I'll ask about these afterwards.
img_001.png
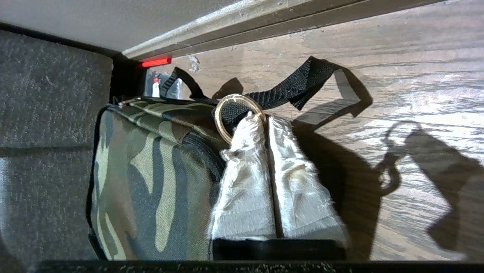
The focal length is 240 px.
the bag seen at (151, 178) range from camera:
20.0 centimetres.
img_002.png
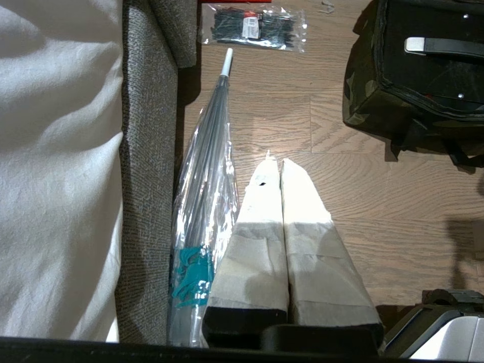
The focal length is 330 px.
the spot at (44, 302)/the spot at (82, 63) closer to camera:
The spot at (44, 302).
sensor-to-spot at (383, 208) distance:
63.8 centimetres.
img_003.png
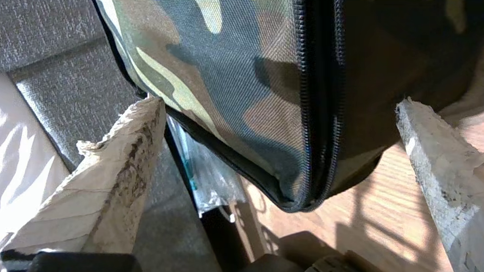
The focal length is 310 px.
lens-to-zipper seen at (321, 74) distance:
12.7 centimetres.
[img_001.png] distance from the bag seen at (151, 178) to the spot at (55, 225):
63.1 centimetres.
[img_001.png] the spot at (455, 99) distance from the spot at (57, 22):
58.7 centimetres.
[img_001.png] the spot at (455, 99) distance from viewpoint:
18.7 centimetres.
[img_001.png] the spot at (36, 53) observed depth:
53.4 centimetres.
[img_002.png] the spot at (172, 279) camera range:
53.8 centimetres.
